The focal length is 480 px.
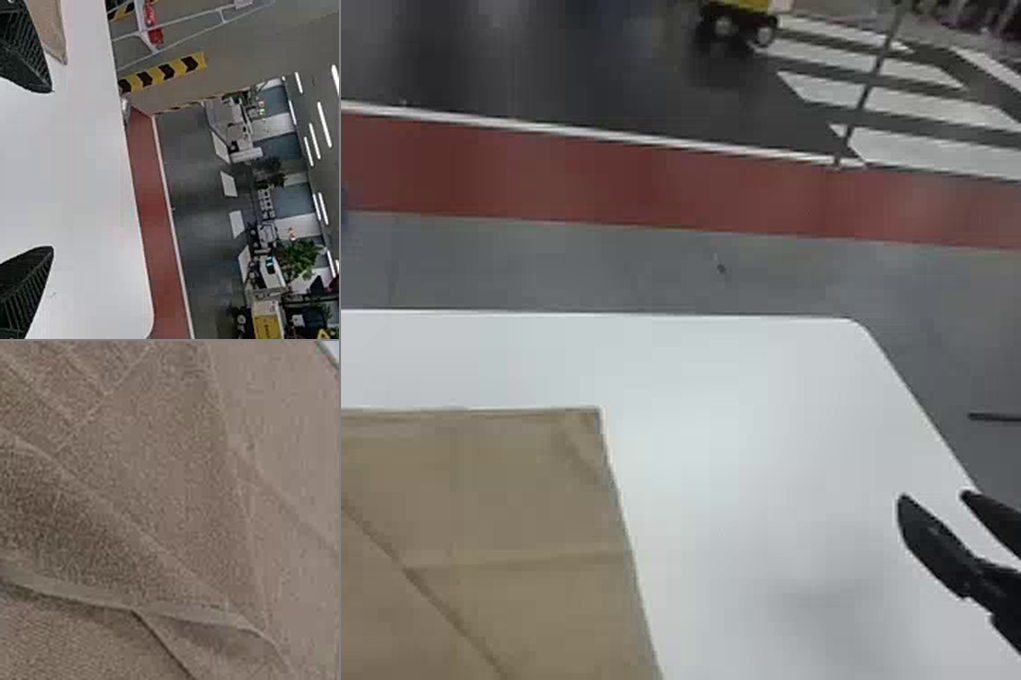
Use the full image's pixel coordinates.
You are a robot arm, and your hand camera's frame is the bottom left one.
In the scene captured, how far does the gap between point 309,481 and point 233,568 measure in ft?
0.494

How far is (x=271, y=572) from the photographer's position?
40.1 centimetres

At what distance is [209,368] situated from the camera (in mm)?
370

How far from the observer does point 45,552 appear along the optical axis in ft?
0.852

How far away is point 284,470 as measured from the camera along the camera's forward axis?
43.8 centimetres

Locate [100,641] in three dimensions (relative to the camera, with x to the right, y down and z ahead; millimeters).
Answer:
(-41, 78, 279)

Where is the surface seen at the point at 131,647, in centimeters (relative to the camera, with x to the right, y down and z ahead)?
(-2.4, 8.6, 29.4)

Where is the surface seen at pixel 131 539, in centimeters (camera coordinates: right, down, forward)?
(-2.3, 1.8, 28.7)

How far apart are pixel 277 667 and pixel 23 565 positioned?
0.221m

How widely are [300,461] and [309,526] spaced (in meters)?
0.060

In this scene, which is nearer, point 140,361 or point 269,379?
point 140,361

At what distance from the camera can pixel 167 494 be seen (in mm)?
328

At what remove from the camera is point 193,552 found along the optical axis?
33.5 cm

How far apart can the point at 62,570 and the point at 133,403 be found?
0.402ft

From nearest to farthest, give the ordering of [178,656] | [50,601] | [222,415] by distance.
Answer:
1. [50,601]
2. [178,656]
3. [222,415]

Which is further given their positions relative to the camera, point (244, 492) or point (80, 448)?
point (244, 492)

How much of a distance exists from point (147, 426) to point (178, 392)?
0.039m

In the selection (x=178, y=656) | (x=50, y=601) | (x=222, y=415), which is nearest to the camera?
(x=50, y=601)

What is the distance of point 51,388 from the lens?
0.277 meters

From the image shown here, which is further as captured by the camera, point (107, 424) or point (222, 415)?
point (222, 415)

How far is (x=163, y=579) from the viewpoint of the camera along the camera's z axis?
0.297 meters

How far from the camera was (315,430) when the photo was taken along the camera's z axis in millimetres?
483

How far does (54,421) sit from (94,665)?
0.471ft
